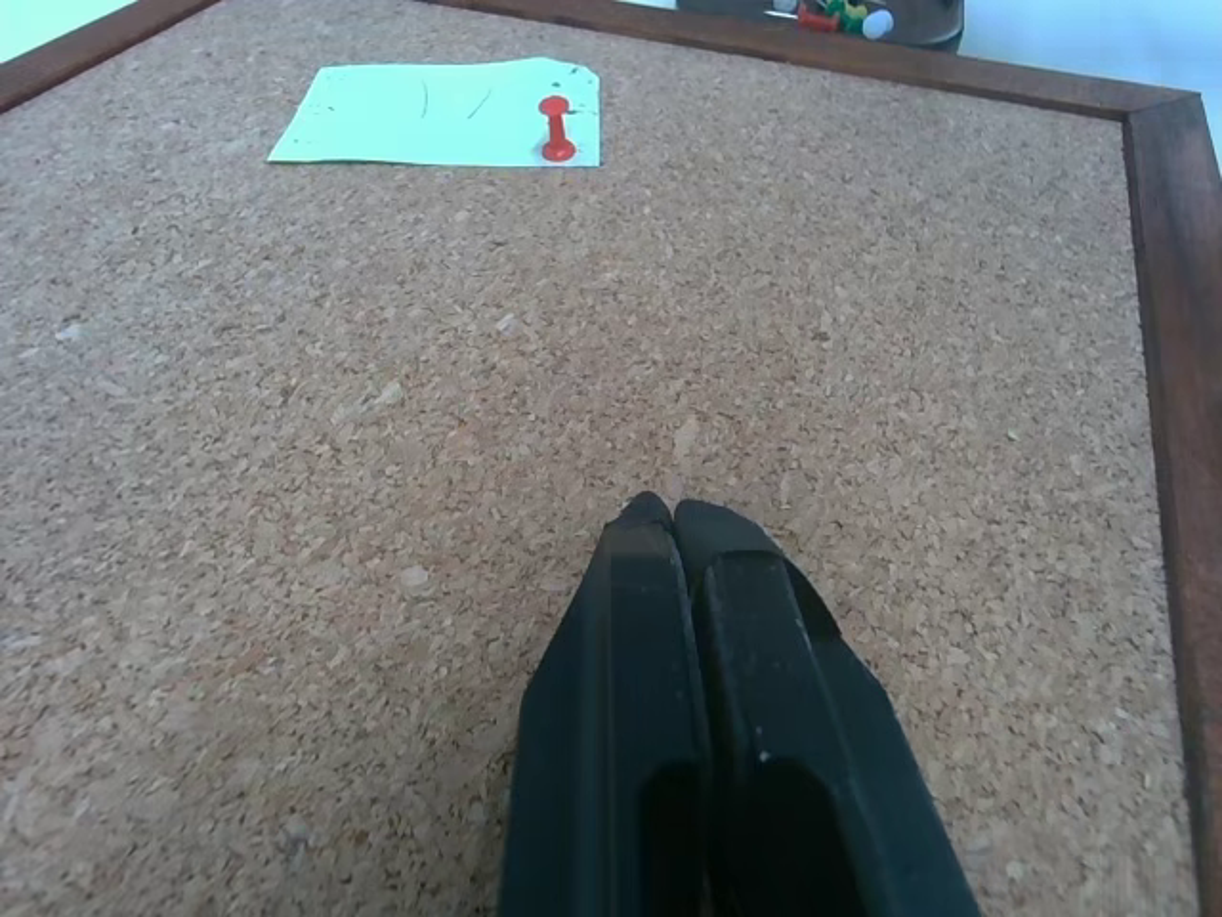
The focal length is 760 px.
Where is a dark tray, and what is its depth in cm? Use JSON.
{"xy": [915, 29], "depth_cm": 21.8}
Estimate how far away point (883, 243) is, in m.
0.154
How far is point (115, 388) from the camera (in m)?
0.124
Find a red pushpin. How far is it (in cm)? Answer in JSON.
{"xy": [556, 136], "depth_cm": 17.3}
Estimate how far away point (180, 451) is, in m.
0.116
